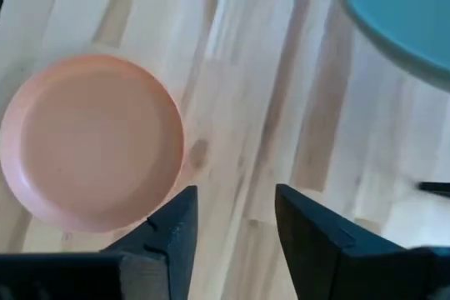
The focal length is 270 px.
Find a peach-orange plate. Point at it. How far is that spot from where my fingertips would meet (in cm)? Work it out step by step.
Where the fingertips would meet: at (238, 196), depth ≈ 10.9 cm
Peach-orange plate: at (92, 145), depth ≈ 29.5 cm
Forward = object depth − fingertip depth = 29.5 − 10.9 = 18.6 cm
Right of the fingertips ≈ -14.3 cm
Down from the fingertips ≈ -2.4 cm
Straight-line distance = √(forward² + right² + down²) = √(18.6² + (-14.3)² + (-2.4)²) = 23.6 cm
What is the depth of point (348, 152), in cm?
32.2
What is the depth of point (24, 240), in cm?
28.5
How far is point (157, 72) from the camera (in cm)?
30.7
